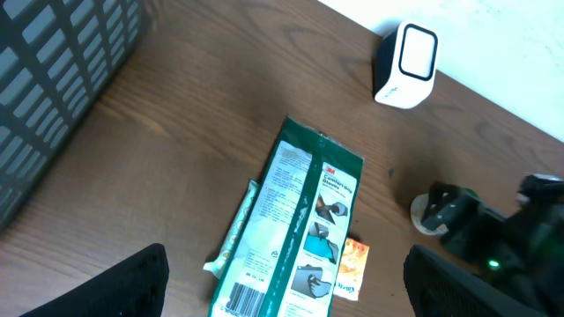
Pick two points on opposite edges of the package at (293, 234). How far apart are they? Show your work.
Actual size ≈ 12.9 cm
Edges: (248, 216), (340, 254)
Apparent size = √((340 − 248)² + (254 − 216)²) = 100 px
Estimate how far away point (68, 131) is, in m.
0.297
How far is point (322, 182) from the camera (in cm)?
40.2
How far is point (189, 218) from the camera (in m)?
0.353
